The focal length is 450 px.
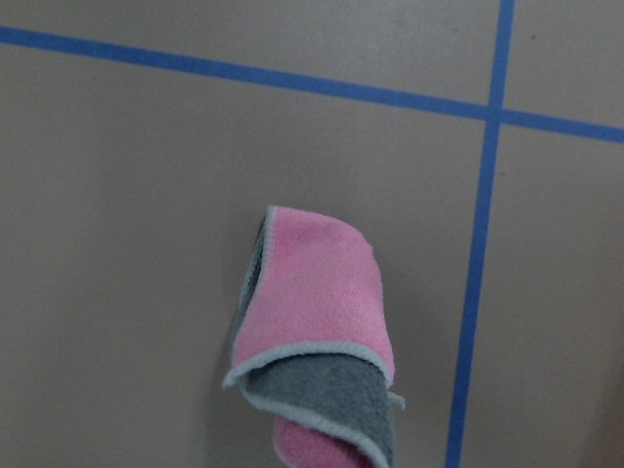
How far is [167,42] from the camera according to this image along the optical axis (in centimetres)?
27.7

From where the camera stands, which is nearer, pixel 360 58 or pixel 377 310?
pixel 377 310

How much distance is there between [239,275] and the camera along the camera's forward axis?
0.28 meters

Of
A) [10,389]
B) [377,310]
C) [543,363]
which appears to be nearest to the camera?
[377,310]

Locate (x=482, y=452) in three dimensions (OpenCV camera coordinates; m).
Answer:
(0.111, 0.145, 0.296)

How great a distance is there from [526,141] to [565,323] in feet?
0.41

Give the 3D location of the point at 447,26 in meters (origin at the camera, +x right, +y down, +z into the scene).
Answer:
(0.088, -0.136, 0.297)

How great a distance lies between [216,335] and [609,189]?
0.28 m

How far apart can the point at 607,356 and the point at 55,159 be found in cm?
38.0

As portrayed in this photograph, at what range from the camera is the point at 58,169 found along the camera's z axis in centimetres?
27.0

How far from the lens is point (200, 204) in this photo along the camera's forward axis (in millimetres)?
278

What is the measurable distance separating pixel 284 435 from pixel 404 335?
124 mm

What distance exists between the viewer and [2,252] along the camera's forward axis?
0.872ft

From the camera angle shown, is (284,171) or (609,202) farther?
(609,202)

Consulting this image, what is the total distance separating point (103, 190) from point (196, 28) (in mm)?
115

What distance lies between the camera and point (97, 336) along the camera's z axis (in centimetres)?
27.1

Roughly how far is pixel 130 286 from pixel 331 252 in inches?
4.91

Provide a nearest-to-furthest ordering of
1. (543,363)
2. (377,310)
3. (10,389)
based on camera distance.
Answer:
(377,310) → (10,389) → (543,363)

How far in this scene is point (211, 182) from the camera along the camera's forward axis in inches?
10.98

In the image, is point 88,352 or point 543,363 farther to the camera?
point 543,363

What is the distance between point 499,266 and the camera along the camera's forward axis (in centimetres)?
29.9

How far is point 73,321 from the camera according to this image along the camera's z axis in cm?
27.0

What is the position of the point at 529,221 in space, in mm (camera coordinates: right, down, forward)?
(145, -7, 301)
